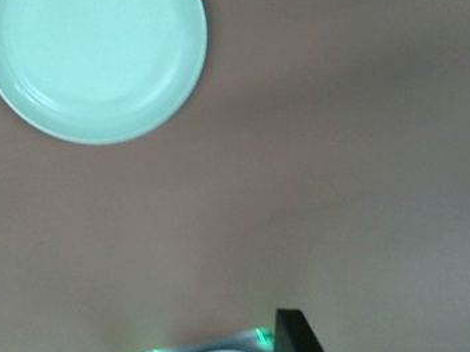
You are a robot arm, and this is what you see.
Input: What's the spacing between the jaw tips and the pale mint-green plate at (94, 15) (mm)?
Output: About 349 millimetres
